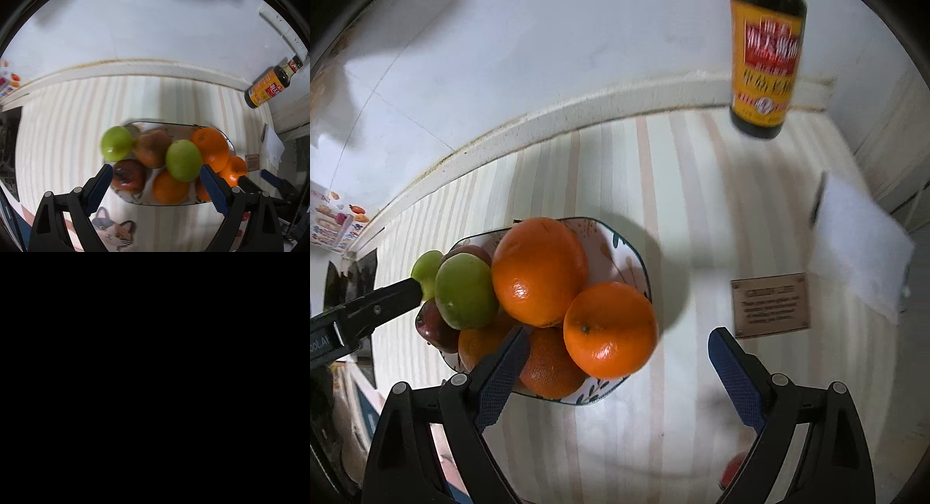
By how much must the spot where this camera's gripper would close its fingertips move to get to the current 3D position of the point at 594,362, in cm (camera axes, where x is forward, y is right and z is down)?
(0.3, -1.6, 2.1)

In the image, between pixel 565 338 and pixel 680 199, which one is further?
pixel 680 199

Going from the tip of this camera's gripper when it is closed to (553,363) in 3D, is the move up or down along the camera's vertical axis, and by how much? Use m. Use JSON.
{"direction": "down", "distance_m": 0.031}

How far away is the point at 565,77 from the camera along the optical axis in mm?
200

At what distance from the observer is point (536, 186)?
0.263 m

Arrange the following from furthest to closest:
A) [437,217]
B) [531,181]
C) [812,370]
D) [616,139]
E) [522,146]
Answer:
[437,217] → [522,146] → [531,181] → [616,139] → [812,370]

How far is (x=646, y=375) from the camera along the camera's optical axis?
183 mm

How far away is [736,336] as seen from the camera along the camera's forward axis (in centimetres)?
17.1

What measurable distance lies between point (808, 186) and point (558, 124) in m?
0.296

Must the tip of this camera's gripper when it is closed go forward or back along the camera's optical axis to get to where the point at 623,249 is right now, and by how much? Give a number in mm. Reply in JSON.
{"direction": "forward", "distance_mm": 56}

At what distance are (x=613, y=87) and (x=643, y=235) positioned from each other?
0.573ft

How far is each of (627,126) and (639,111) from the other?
0.026 meters

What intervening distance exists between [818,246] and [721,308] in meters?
0.104

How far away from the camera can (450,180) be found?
32.9cm

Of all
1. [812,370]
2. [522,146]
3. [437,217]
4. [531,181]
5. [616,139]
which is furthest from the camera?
[437,217]

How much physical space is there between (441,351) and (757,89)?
0.405 metres

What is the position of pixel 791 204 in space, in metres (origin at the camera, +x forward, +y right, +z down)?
(0.179, 0.164, -0.057)

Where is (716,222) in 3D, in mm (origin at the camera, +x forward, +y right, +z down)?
(197, 85, -36)

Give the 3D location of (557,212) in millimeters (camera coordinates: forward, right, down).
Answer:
(244, -65, -54)

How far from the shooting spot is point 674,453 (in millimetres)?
157

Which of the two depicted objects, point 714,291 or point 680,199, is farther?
point 680,199

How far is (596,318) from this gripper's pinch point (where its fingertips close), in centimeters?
1.6

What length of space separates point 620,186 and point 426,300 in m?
0.246

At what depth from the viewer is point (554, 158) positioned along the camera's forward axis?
0.266m

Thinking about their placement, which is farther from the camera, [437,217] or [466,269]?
[437,217]

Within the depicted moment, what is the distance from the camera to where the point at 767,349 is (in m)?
0.160

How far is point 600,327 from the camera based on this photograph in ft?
0.429
